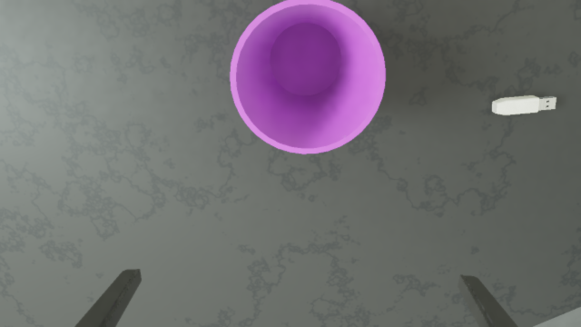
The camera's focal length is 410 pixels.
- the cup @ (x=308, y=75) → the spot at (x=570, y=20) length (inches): 7.0
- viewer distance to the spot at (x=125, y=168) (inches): 12.6
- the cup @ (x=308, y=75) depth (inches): 11.3
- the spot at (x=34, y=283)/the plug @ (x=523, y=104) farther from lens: spot at (x=34, y=283)
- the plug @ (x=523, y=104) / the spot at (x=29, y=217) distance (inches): 15.3
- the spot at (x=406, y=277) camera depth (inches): 13.8
